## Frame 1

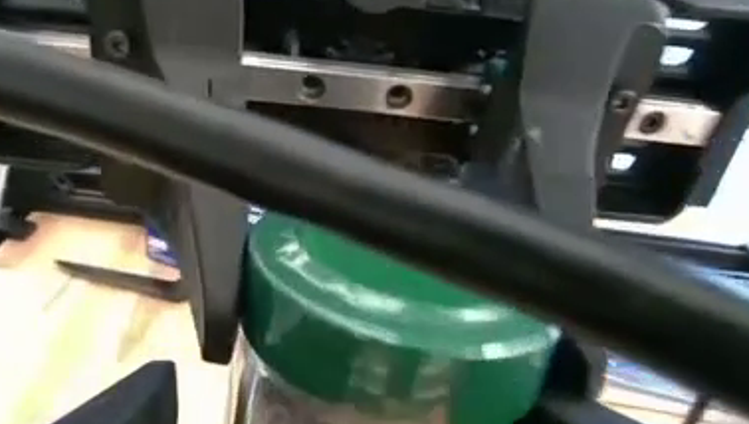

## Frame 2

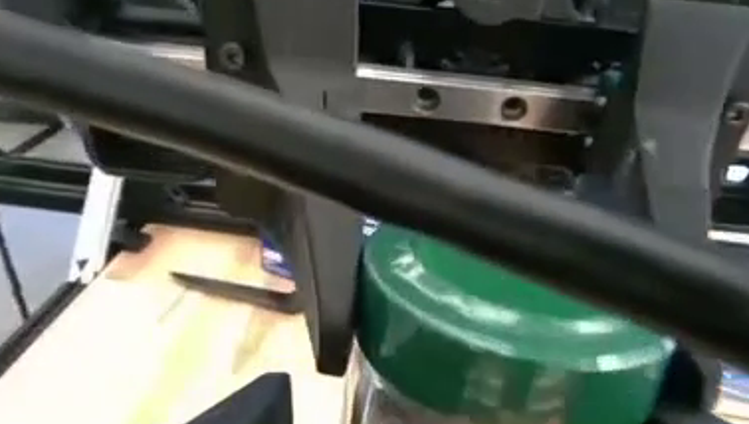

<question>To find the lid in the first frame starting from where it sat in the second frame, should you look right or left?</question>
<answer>left</answer>
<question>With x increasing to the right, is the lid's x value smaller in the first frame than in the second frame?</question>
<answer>yes</answer>
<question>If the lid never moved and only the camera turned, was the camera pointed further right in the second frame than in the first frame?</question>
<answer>no</answer>
